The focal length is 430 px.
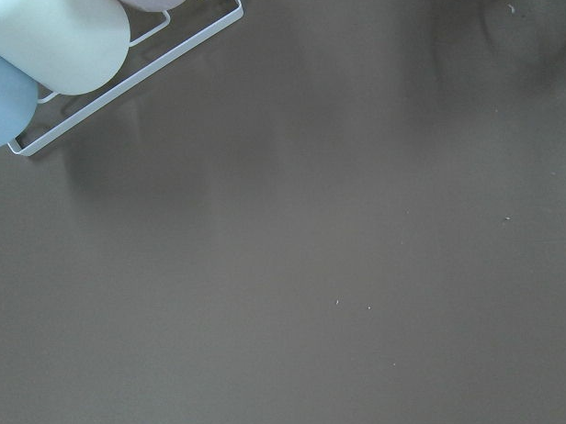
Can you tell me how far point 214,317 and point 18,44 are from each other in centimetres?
23.8

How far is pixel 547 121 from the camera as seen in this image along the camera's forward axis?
354mm

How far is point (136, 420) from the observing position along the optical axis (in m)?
0.36

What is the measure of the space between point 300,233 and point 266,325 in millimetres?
83

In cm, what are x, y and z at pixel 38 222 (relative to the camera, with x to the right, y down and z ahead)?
(-21.1, 0.9, 37.0)

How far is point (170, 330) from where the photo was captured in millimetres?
364

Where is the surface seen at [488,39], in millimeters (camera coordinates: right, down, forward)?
(171, -145, 357)

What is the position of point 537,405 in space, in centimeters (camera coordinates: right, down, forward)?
(21.2, 16.1, 35.1)

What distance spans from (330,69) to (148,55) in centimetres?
15.5

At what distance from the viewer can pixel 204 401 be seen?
0.36 m

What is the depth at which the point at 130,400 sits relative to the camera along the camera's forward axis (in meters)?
0.36

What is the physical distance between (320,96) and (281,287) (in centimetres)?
16.5

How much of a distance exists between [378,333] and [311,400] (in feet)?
0.26

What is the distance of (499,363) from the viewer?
0.35m

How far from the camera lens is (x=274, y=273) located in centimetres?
36.1

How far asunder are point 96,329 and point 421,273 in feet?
0.92

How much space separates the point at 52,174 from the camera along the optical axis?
0.37 metres

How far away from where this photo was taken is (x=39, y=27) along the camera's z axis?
0.745 ft
